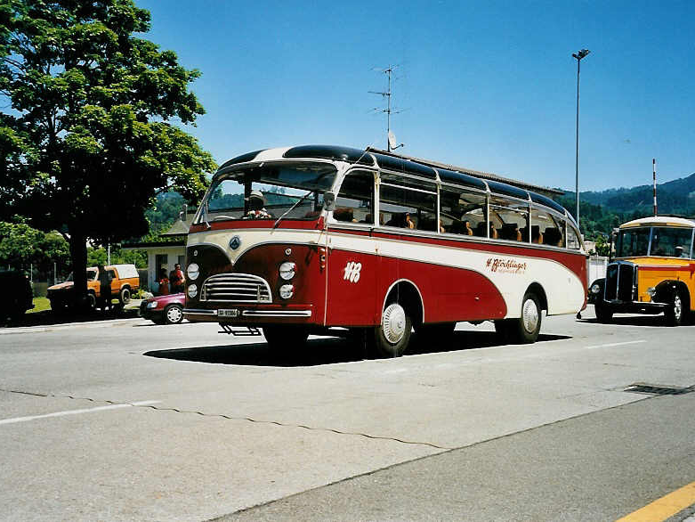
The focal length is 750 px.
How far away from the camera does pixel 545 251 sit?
16.3 meters

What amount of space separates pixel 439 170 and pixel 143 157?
1431cm

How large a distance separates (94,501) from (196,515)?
650mm

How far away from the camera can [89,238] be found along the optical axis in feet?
89.0

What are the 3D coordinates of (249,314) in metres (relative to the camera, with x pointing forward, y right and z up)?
(10.58, -1.37, -0.74)

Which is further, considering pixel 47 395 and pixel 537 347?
pixel 537 347

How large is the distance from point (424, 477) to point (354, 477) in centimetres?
45

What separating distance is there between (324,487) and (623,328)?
1779 cm

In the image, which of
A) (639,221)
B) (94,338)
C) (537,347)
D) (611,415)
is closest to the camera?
(611,415)

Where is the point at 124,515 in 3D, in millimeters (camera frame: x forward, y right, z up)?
(3993, -1181, -1344)

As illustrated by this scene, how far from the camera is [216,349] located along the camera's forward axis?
44.1 feet

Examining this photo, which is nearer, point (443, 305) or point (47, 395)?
point (47, 395)

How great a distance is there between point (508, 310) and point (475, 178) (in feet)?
9.07

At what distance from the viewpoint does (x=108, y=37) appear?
2559cm

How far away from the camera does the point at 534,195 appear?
53.1 ft

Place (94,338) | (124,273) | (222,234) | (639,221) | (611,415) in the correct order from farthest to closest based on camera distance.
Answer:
1. (124,273)
2. (639,221)
3. (94,338)
4. (222,234)
5. (611,415)

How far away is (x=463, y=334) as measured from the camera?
58.9 feet

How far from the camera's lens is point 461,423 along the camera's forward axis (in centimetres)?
667

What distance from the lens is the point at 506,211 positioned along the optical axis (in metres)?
15.2

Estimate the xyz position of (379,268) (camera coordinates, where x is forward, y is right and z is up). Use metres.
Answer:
(11.68, 0.50, -0.12)

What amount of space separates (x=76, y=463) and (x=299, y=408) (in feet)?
8.58

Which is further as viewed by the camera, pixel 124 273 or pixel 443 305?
pixel 124 273

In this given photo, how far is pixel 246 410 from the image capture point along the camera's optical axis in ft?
23.5
